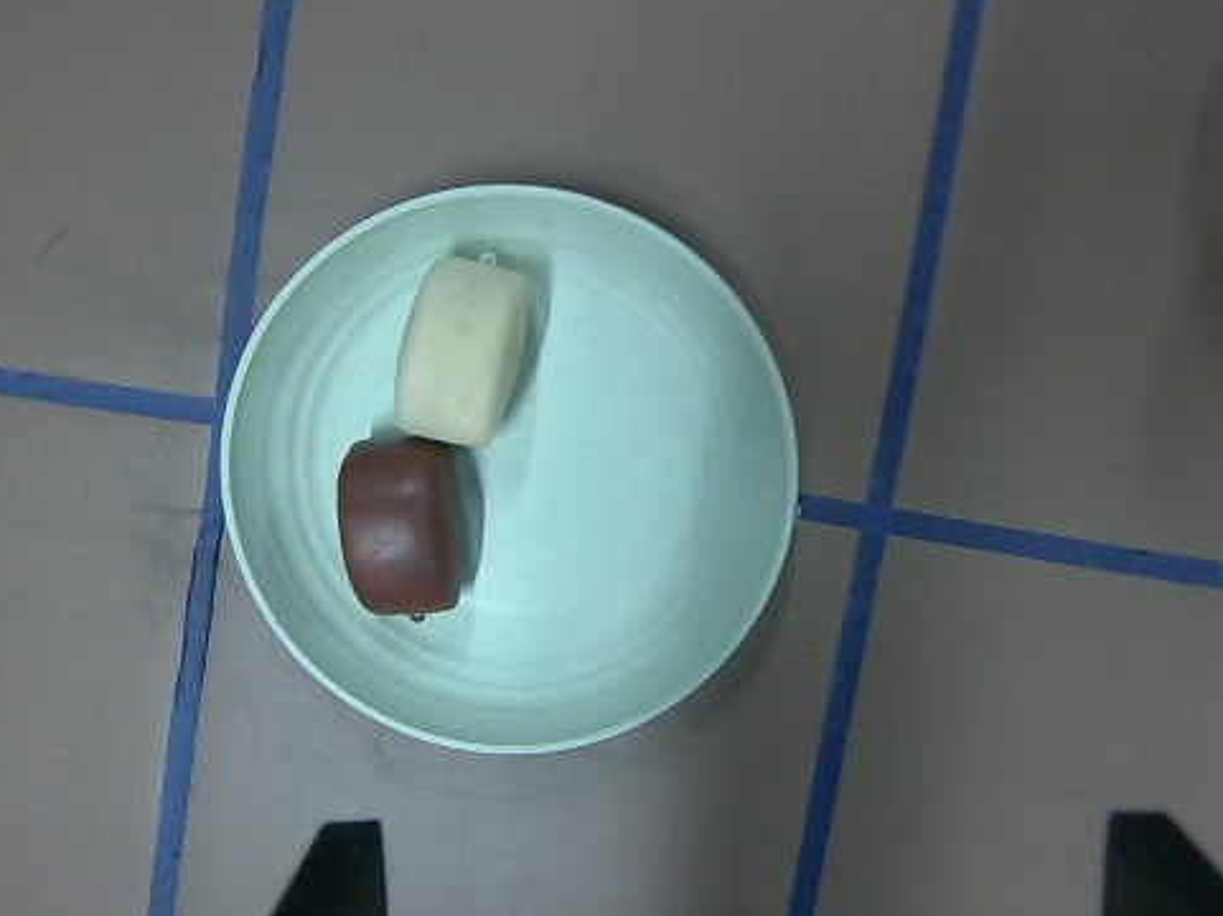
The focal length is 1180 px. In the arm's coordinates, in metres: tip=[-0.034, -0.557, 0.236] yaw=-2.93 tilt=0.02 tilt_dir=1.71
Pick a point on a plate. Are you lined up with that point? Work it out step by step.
Plate: at (629, 492)
Where the gripper would land: (681, 495)
Gap right in the picture ≈ -0.019 m
Gap up in the picture ≈ 0.001 m
Picture right, in the arm's axes = (cos(yaw), sin(yaw)) = (cos(-2.93), sin(-2.93)) = (-0.978, -0.210)
Picture up, in the arm's axes = (-sin(yaw), cos(yaw)) = (0.210, -0.978)
Move = gap right × picture right + gap up × picture up = -0.019 × (-0.978, -0.210) + 0.001 × (0.210, -0.978) = (0.019, 0.003) m
Goal = tip + move = (-0.034, -0.557) + (0.019, 0.003) = (-0.015, -0.554) m
Distance to move = √(0.019² + 0.003²) = 0.019 m
Lined up (within 0.02 m)? 0.019 < 0.02, so yes
